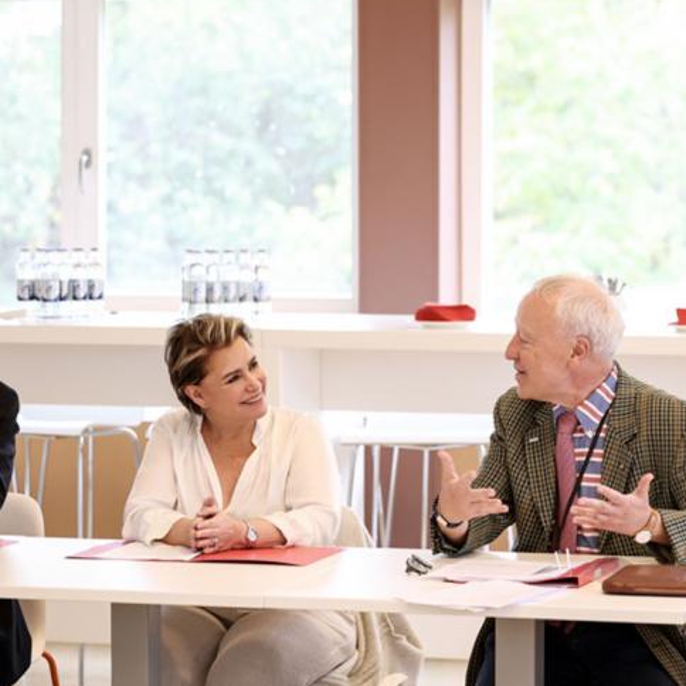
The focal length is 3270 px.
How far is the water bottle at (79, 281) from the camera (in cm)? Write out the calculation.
Endpoints: (78, 248), (78, 306)
Real size: about 16.5 cm
Size in pixels = 306 - 248 = 58 px
Distance from the camera = focal length * real size / size in pixels = 3270 * 16.5 / 58 = 930.3 cm
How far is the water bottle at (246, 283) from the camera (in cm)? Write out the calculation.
Endpoints: (244, 248), (245, 310)
Real size: about 17.6 cm
Size in pixels = sqrt((245 - 244)^2 + (310 - 248)^2) = 62 px
Distance from the camera = focal length * real size / size in pixels = 3270 * 17.6 / 62 = 928.3 cm
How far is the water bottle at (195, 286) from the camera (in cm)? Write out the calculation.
Endpoints: (193, 250), (193, 314)
Real size: about 18.1 cm
Size in pixels = 314 - 250 = 64 px
Distance from the camera = focal length * real size / size in pixels = 3270 * 18.1 / 64 = 924.8 cm
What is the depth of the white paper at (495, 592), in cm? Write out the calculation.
Endpoints: (408, 585), (568, 590)
Real size: about 26.1 cm
Size in pixels = sqrt((568 - 408)^2 + (590 - 585)^2) = 160 px
Distance from the camera = focal length * real size / size in pixels = 3270 * 26.1 / 160 = 533.4 cm
